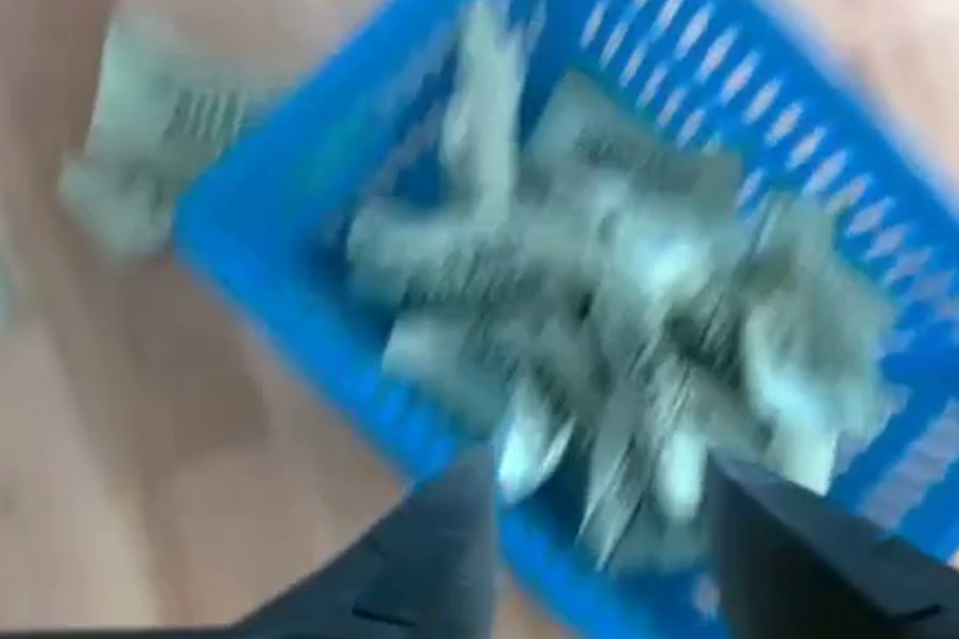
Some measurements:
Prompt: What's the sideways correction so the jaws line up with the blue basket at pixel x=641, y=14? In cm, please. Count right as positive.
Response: 1

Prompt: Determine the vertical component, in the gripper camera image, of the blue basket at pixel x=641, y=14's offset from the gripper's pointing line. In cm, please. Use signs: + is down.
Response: -7

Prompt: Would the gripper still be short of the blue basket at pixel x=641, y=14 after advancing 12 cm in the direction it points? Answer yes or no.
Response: No.

